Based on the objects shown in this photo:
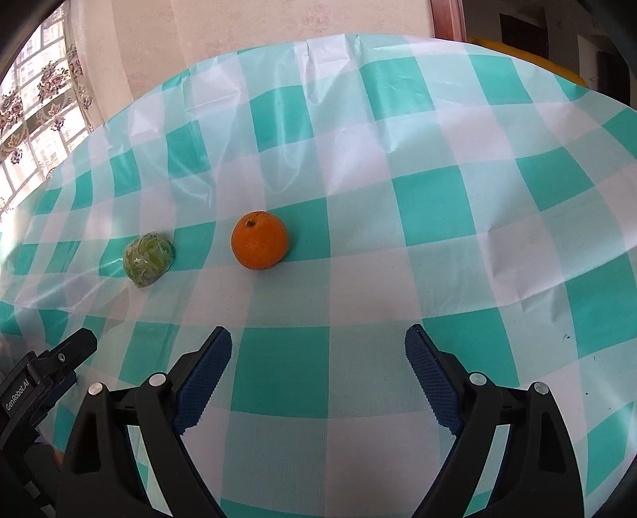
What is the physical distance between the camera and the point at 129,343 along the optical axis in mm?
155

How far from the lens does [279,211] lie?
0.214 metres

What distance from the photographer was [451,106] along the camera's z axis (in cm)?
15.8

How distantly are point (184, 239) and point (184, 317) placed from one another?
0.097m

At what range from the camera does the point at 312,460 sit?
94 mm

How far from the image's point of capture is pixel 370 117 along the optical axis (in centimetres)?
18.1

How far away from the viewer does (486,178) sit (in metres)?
0.152

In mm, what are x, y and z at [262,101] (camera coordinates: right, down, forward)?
(-55, -152, 189)

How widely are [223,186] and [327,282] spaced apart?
0.147 m

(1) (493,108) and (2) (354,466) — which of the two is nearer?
(2) (354,466)

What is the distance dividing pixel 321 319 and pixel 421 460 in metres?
0.103

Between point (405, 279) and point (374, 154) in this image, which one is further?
point (374, 154)

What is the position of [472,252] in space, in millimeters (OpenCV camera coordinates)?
(110, -9, 154)

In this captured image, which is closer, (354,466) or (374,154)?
(354,466)

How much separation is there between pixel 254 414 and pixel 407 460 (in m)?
0.085

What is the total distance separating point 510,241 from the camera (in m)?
0.137

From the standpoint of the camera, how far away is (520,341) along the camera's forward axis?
111 mm

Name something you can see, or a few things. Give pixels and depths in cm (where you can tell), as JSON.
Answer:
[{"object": "wrapped green fruit", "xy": [148, 259], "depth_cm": 18.9}, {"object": "yellow seat", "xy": [535, 58]}, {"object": "orange", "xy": [260, 240], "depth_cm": 16.8}, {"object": "lace curtain", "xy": [36, 104]}]
